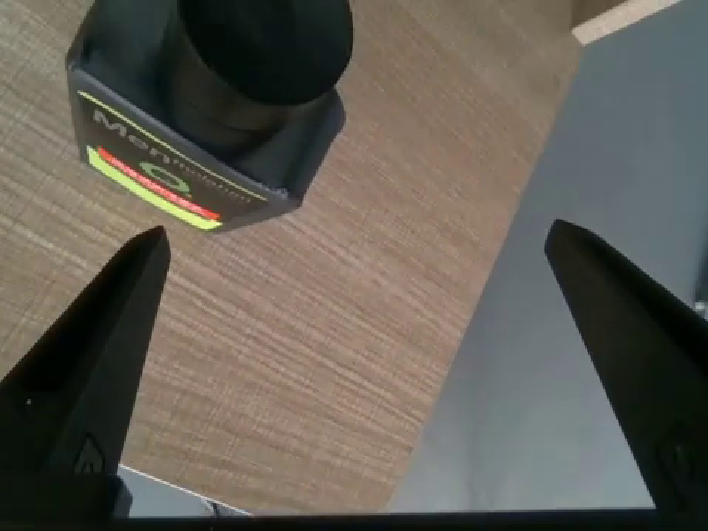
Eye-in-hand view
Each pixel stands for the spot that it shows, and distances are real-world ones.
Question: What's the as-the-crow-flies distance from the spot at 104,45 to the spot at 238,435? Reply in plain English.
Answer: The spot at 238,435 lies at a distance from the spot at 104,45 of about 17.0 centimeters.

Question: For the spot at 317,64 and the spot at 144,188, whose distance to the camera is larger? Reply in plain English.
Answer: From the camera's viewpoint, the farther of the spot at 317,64 and the spot at 144,188 is the spot at 144,188.

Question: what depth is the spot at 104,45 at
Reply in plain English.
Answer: The range from the camera to the spot at 104,45 is 9.1 centimeters.

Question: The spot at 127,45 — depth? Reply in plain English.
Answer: The distance from the camera to the spot at 127,45 is 9.3 centimeters.

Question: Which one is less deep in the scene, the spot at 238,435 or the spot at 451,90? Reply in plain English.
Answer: Of the two, the spot at 238,435 and the spot at 451,90, the one nearest the camera is the spot at 238,435.

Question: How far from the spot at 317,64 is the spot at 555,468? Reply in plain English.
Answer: The Euclidean distance from the spot at 555,468 to the spot at 317,64 measures 146.3 centimeters.

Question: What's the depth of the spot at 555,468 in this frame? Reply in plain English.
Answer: The range from the camera to the spot at 555,468 is 131.5 centimeters.

